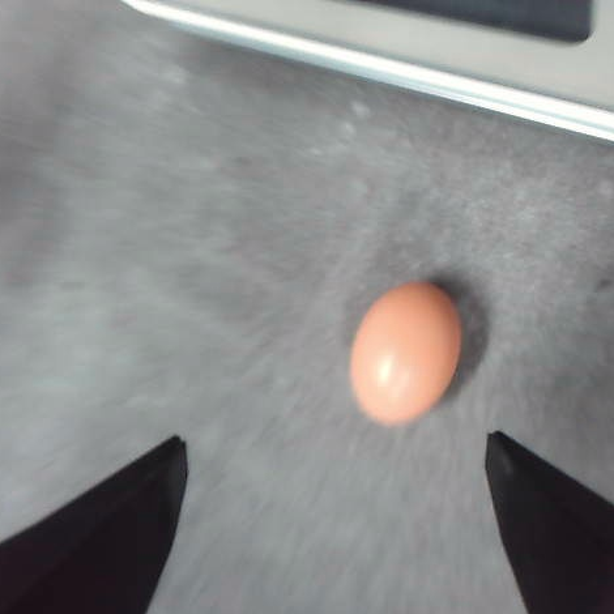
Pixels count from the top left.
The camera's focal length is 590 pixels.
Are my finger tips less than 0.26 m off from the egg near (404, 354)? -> yes
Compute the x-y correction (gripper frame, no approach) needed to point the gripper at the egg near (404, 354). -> 0.026 m to the right, 0.027 m down
